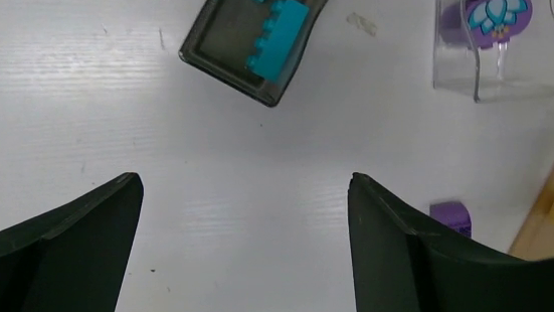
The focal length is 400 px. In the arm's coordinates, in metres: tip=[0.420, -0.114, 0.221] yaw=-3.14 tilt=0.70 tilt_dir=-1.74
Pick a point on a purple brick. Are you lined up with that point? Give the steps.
Purple brick: at (452, 213)
Where the gripper would land if it went straight down: (210, 114)
Gap right in the picture ≈ 0.234 m
Gap up in the picture ≈ -0.098 m
Picture right, in the arm's axes = (cos(yaw), sin(yaw)) = (cos(-3.14), sin(-3.14)) = (-1.000, -0.002)
Picture up, in the arm's axes = (-sin(yaw), cos(yaw)) = (0.002, -1.000)
Move = gap right × picture right + gap up × picture up = 0.234 × (-1.000, -0.002) + (-0.098) × (0.002, -1.000) = (-0.234, 0.098) m
Goal = tip + move = (0.420, -0.114) + (-0.234, 0.098) = (0.186, -0.016) m
Length of the move = √((-0.234)² + 0.098²) = 0.254 m
Lined up (within 0.02 m)? 0.254 ≥ 0.02, so no
